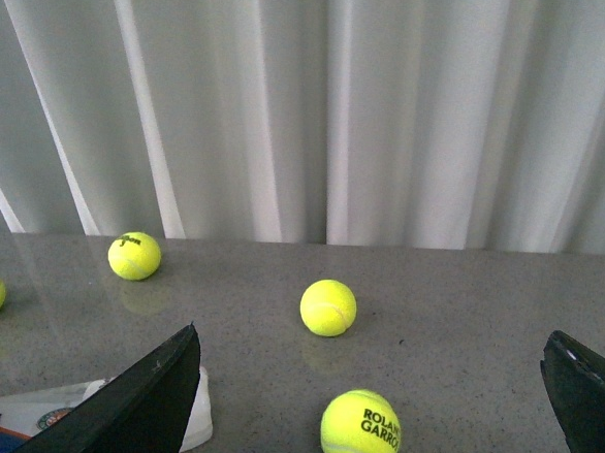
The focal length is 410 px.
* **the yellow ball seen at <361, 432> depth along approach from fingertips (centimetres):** 13
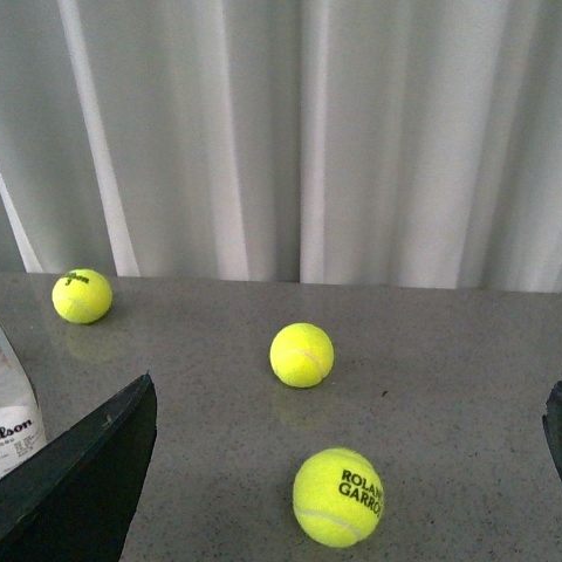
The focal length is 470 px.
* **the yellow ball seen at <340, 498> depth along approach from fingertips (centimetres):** 12
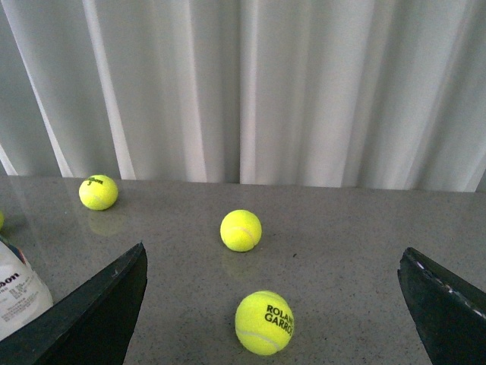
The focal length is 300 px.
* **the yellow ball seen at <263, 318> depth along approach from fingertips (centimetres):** 13
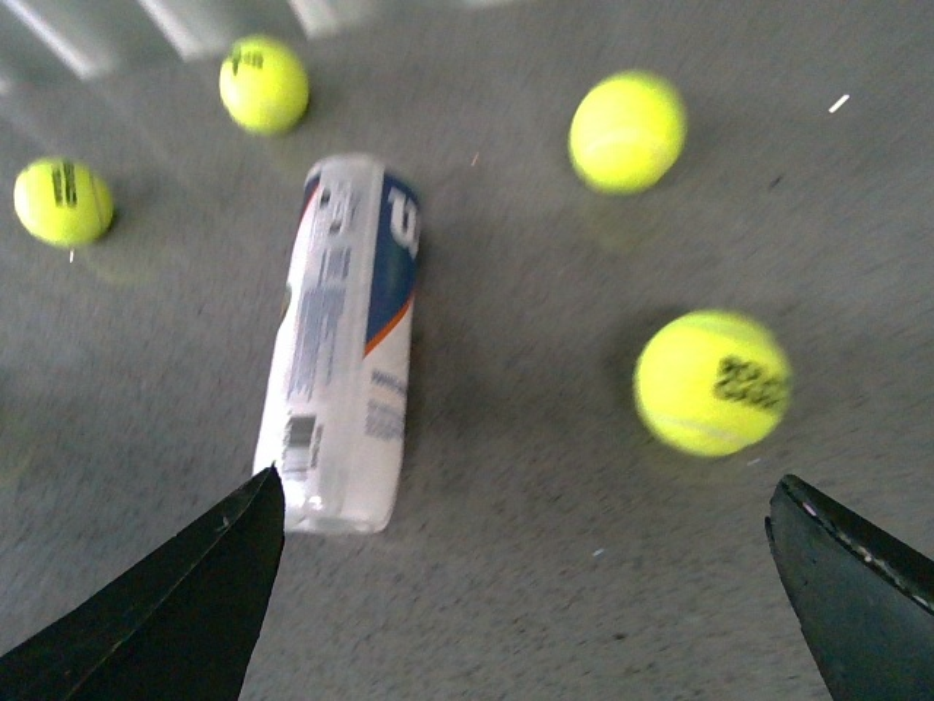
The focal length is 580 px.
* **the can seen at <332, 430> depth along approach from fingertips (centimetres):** 15
